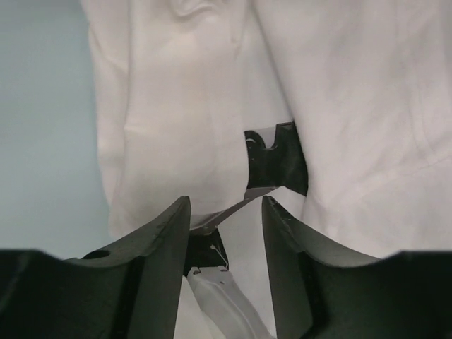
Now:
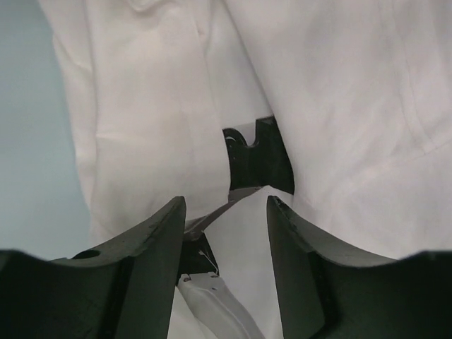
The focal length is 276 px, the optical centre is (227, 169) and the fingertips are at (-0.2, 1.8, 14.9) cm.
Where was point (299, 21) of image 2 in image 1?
[324, 39]
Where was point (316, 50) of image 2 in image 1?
[337, 66]
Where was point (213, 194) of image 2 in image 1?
[231, 191]
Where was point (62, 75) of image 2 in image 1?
[94, 66]
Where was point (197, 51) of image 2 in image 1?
[228, 57]
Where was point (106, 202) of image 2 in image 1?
[132, 193]
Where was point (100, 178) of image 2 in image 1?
[127, 169]
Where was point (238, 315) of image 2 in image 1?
[243, 309]
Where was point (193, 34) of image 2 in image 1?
[227, 41]
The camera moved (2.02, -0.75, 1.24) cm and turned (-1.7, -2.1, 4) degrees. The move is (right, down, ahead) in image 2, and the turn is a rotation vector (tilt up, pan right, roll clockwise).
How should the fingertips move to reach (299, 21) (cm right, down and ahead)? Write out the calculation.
In image 1: (324, 39)
Lens distortion: small
Corrected for the turn = (324, 39) rotated by (1.7, 2.1, -4) degrees = (327, 20)
Shift in x = 327 − 299 = 28 px
Pixels from centre = 327 − 227 = 100 px
Depth = (focal length × move right − pixels from centre × move ahead) ÷ shift = (276 × 2.02 − 100 × 1.24) ÷ 28 = (557.52 − 124) ÷ 28 = 433.52 ÷ 28 = 15.5 cm
Right of the camera = (x − centre x) × depth ÷ focal length = (299 − 227) × 15.5 ÷ 276 = 4.0 cm
Down from the camera = (y − centre y) × depth ÷ focal length = (21 − 169) × 15.5 ÷ 276 = -8.3 cm
From the fingertips = (right, down, depth) − fingertips = (4.0, -8.3, 15.5) − (-0.2, 1.8, 14.9) = (4.2, -10.1, 0.6) cm
If I closed now, would that point be between the fingertips? no
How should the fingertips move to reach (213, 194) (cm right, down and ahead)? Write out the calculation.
In image 1: (231, 191)
Lens distortion: small
Corrected for the turn = (231, 191) rotated by (1.7, 2.1, -4) degrees = (242, 182)
Shift in x = 242 − 213 = 29 px
Pixels from centre = 242 − 227 = 15 px
Depth = (focal length × move right − pixels from centre × move ahead) ÷ shift = (276 × 2.02 − 15 × 1.24) ÷ 29 = (557.52 − 18.6) ÷ 29 = 538.92 ÷ 29 = 18.6 cm
Right of the camera = (x − centre x) × depth ÷ focal length = (213 − 227) × 18.6 ÷ 276 = -0.9 cm
Down from the camera = (y − centre y) × depth ÷ focal length = (194 − 169) × 18.6 ÷ 276 = 1.7 cm
From the fingertips = (right, down, depth) − fingertips = (-0.9, 1.7, 18.6) − (-0.2, 1.8, 14.9) = (-0.7, -0.1, 3.7) cm
If I closed now, would that point be between the fingertips? no
